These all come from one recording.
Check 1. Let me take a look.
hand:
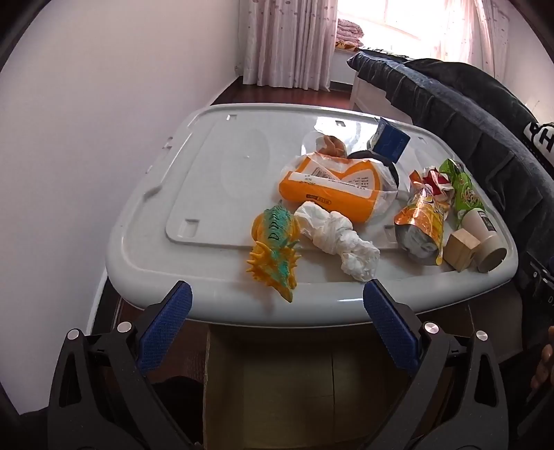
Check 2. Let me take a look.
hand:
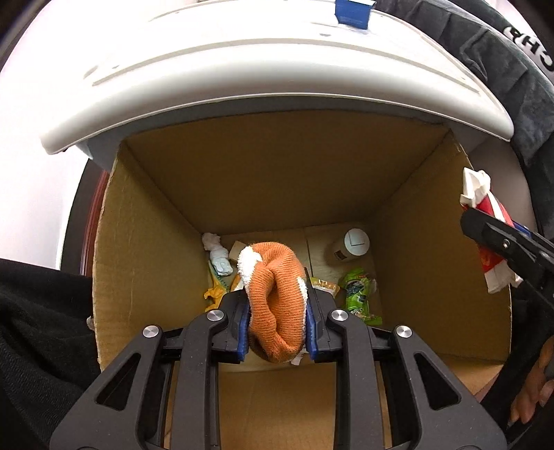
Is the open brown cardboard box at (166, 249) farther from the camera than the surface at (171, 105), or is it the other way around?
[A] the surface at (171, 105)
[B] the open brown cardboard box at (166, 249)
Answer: B
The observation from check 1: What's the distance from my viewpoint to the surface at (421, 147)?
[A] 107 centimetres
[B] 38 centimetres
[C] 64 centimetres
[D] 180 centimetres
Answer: B
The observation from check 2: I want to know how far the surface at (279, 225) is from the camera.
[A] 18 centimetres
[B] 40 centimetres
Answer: B
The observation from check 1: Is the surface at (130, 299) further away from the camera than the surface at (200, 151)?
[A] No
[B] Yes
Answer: A
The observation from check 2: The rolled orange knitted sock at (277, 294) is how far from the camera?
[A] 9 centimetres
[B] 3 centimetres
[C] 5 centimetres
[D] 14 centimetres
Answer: A
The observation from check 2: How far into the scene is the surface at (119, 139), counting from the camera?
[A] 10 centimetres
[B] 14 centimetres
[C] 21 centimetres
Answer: B
